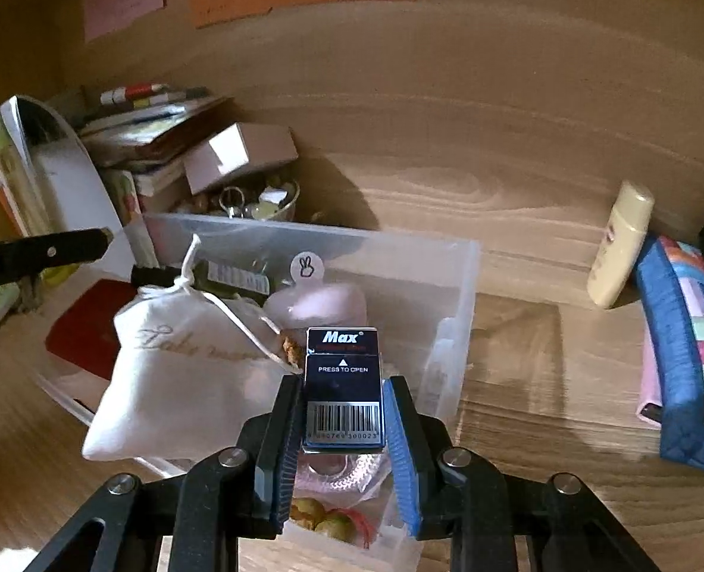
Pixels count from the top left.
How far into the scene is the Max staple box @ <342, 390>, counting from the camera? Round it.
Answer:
Measured from the camera, the Max staple box @ <342, 390> is 12 cm away.
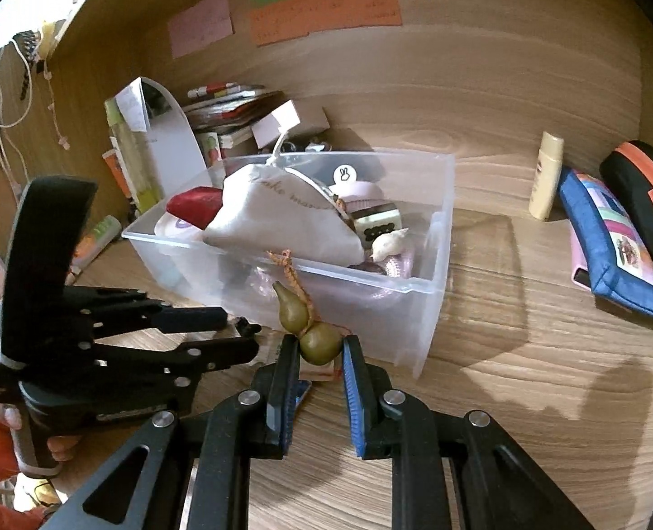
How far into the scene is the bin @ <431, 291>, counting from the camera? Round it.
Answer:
Measured from the camera, the bin @ <431, 291> is 10 cm away.
